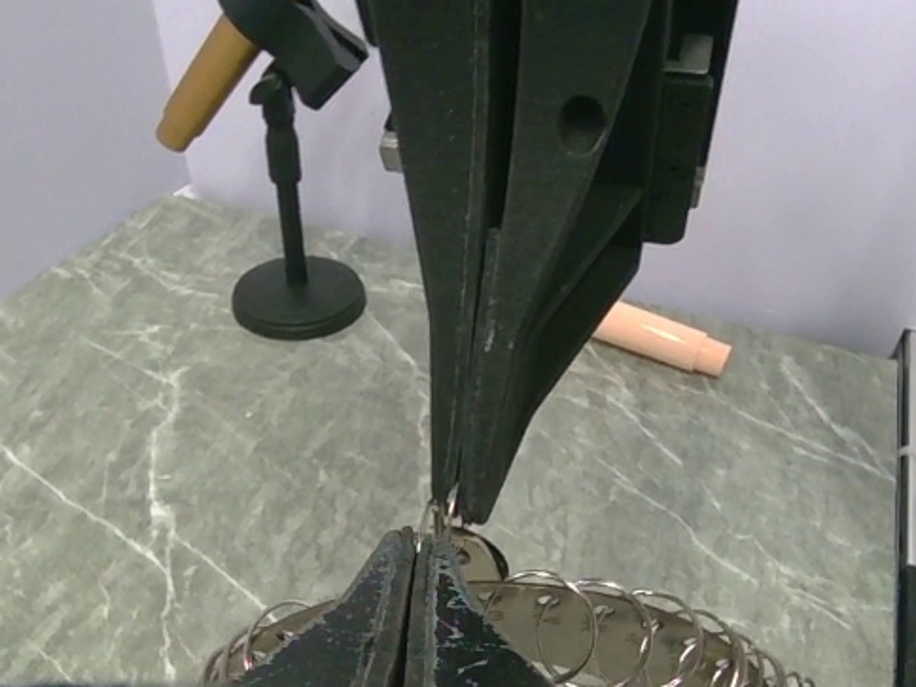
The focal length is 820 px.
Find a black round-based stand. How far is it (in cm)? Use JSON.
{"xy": [286, 311], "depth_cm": 65.6}
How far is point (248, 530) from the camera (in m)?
0.502
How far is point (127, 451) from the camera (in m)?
0.552
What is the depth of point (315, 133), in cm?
77.4
